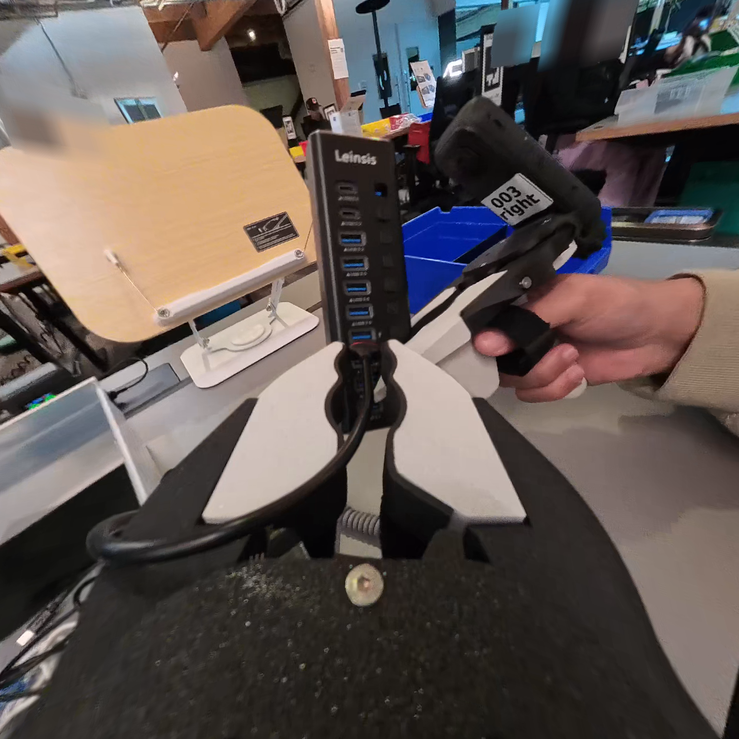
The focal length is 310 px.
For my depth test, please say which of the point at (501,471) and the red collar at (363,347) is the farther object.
the red collar at (363,347)

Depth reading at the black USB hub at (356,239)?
6.6 inches

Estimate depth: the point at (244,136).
17.3 inches

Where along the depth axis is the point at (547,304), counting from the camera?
7.0 inches

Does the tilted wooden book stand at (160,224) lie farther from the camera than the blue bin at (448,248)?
no

